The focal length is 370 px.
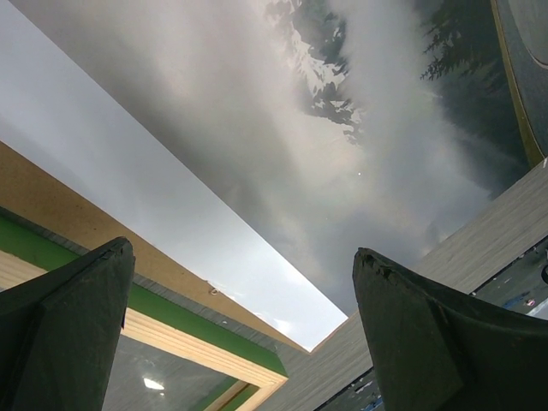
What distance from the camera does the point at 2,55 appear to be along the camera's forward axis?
0.359ft

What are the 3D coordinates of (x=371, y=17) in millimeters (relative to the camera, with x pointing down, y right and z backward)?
(-78, 40, -155)

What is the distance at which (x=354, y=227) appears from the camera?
0.220 m

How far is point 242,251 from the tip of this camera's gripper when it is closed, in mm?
46

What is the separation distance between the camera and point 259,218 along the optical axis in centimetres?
18.7

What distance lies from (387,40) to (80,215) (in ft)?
0.494

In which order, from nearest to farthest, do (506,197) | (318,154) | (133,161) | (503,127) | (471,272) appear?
1. (133,161)
2. (318,154)
3. (503,127)
4. (506,197)
5. (471,272)

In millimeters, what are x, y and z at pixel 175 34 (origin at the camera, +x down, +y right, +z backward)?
(-60, -35, -127)

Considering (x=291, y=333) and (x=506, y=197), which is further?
(x=506, y=197)

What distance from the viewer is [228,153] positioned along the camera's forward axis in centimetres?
16.0

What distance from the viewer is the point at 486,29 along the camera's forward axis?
184 millimetres

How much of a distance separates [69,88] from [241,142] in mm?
69

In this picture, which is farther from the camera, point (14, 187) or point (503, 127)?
point (503, 127)

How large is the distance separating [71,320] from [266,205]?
0.358ft

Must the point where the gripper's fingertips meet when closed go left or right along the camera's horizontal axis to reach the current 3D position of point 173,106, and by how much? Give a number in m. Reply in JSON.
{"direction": "left", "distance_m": 0.026}

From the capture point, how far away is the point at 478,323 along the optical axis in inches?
2.79

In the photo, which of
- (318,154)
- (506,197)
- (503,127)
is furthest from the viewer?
(506,197)

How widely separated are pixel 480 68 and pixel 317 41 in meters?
0.100

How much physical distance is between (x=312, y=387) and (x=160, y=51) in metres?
0.288

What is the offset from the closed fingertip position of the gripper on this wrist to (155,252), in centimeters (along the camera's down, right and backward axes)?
(0.3, -4.4, -2.3)

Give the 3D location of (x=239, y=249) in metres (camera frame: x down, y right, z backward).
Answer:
(0.023, -0.018, -0.192)

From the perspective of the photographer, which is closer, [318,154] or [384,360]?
[384,360]

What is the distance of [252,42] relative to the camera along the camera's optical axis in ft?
0.459

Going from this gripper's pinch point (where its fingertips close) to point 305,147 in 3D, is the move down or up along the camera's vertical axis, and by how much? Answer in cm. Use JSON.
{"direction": "up", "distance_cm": 4.6}

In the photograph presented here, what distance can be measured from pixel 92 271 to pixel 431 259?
24.7 centimetres

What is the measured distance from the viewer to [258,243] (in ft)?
0.642

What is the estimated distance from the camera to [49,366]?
81 millimetres
